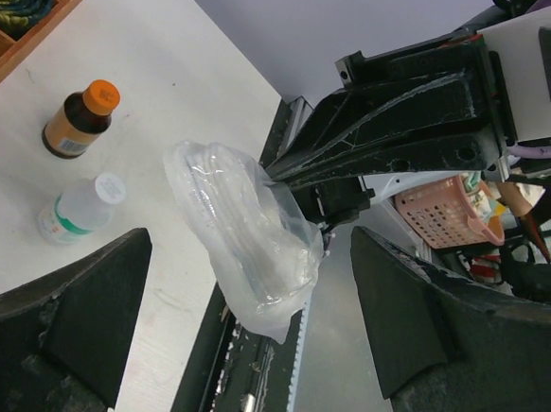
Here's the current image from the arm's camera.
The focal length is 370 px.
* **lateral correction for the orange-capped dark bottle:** left
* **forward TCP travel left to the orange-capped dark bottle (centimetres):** 17.9
